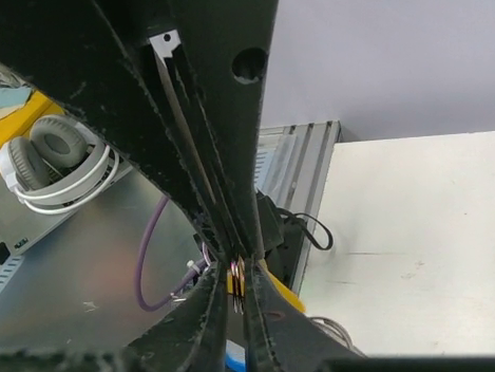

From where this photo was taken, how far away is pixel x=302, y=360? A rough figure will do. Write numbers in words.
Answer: Seven centimetres
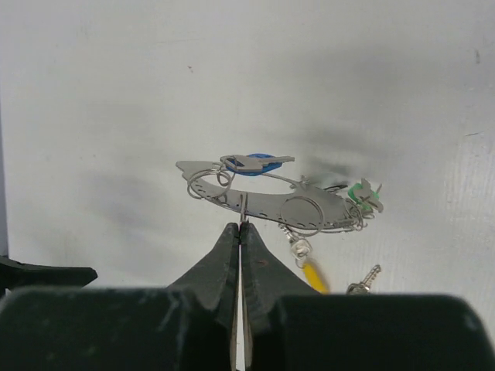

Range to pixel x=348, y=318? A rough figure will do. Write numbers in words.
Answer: Three centimetres
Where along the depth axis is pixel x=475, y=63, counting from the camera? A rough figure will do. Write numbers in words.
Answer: Thirty centimetres
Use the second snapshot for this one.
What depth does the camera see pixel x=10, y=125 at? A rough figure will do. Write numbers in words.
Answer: Sixty-seven centimetres
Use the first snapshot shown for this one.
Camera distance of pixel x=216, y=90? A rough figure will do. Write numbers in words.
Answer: Nine centimetres
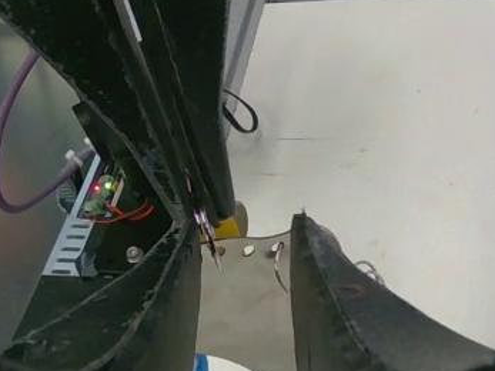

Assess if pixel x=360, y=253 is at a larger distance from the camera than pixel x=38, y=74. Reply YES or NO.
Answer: NO
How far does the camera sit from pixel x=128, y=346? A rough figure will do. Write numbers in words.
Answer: Eight centimetres
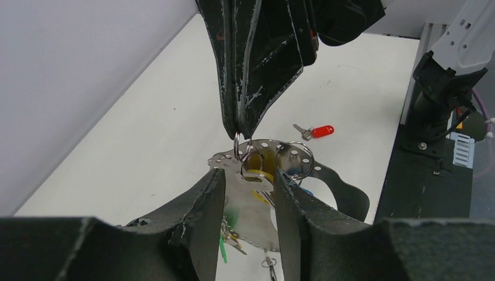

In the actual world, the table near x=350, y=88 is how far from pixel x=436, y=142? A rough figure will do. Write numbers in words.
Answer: Twenty-one centimetres
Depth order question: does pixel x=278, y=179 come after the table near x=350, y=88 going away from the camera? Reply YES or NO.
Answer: NO
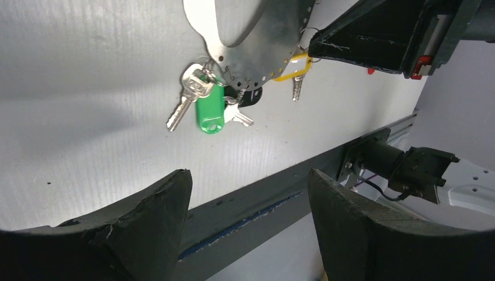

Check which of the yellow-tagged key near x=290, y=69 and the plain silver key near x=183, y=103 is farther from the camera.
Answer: The yellow-tagged key
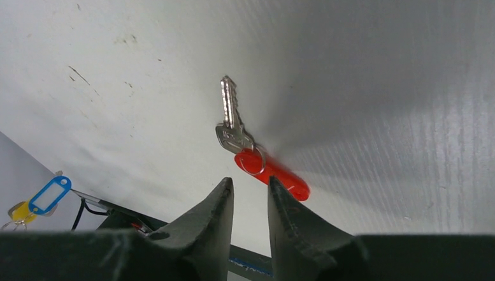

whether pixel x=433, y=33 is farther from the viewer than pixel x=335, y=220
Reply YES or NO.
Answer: NO
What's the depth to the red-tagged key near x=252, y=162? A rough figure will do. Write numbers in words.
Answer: Fifteen centimetres
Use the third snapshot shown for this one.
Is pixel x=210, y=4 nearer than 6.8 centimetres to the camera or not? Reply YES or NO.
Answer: NO
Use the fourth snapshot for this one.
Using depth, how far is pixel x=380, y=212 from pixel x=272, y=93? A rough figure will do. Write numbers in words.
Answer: Thirty-seven centimetres
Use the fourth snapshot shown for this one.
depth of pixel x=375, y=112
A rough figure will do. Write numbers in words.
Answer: Fifty-four centimetres
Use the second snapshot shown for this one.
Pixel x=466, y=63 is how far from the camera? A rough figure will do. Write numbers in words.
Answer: Thirty centimetres
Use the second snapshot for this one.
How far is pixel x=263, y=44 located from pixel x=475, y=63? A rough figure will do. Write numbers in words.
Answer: Twenty-two centimetres
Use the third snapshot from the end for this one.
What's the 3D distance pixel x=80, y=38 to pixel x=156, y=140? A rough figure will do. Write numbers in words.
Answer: Thirty-one centimetres
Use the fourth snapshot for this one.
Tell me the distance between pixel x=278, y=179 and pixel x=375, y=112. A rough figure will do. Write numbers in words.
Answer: Forty-nine centimetres
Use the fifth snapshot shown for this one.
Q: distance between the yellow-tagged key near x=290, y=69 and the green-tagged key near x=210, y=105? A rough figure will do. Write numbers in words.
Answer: Ten centimetres
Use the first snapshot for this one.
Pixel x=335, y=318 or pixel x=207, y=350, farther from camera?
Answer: Pixel x=335, y=318
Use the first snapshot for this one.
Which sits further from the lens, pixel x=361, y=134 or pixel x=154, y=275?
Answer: Pixel x=361, y=134
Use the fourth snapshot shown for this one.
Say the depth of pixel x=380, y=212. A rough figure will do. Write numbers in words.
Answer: Forty-three centimetres
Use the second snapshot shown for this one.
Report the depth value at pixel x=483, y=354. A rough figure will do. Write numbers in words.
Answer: Three centimetres
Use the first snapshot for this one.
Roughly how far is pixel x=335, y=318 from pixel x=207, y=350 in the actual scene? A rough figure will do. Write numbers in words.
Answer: Forty-one centimetres
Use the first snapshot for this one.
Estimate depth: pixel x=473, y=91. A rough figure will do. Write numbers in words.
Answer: Sixty-three centimetres
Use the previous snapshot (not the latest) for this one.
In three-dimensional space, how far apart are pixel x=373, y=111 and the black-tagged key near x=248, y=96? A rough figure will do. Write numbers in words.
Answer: Thirty-two centimetres
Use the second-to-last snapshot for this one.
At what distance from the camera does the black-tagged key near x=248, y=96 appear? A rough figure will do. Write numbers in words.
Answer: Twenty-three centimetres
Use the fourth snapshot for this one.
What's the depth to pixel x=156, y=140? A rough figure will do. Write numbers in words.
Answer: Sixty centimetres
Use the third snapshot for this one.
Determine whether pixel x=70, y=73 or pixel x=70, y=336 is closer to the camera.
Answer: Pixel x=70, y=336
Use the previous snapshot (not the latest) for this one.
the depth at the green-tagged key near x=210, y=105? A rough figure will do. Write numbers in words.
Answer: Twenty centimetres
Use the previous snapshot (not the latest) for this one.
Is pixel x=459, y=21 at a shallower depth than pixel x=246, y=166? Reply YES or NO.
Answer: YES
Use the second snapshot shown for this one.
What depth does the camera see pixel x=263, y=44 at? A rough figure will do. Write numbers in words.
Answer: Forty centimetres
